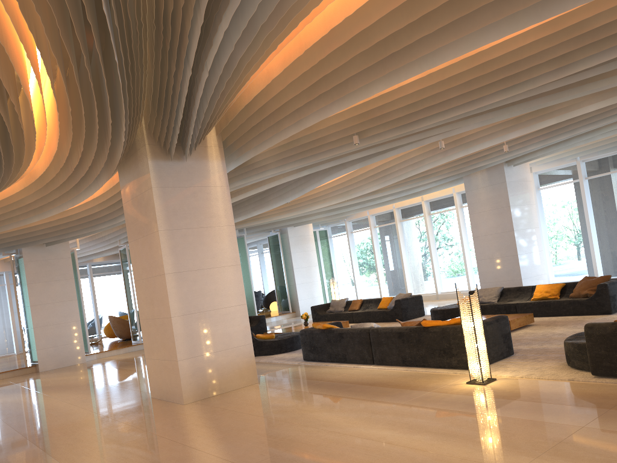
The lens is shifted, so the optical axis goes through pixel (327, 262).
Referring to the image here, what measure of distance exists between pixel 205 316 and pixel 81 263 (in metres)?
17.2

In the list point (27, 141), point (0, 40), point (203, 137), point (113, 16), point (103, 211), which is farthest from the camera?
point (103, 211)

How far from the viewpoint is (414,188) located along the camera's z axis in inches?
621

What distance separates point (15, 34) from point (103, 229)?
8.91 m

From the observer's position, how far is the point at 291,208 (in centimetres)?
1666

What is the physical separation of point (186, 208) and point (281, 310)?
1390 cm

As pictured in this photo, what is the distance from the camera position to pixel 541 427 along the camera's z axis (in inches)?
176

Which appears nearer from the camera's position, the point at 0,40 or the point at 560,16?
the point at 0,40

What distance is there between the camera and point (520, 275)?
531 inches

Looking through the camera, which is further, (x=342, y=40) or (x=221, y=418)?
(x=221, y=418)

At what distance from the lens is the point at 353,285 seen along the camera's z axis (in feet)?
73.1

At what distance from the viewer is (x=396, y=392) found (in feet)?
21.1

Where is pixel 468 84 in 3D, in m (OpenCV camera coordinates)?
(1.90, -2.39, 7.18)

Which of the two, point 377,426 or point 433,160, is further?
point 433,160

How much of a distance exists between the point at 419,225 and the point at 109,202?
36.1 feet

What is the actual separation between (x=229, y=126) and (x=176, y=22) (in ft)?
11.9

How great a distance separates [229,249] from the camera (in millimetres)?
8306

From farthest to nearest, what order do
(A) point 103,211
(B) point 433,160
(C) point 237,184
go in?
(A) point 103,211 → (B) point 433,160 → (C) point 237,184

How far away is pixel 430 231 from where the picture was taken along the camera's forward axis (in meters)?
18.7

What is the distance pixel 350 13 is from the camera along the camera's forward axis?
5036mm

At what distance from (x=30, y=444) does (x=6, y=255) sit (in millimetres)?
10388

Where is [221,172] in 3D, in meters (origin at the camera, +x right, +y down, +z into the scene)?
(-1.65, -1.40, 8.36)

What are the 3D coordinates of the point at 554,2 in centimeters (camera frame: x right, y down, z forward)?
(203, -232, 476)
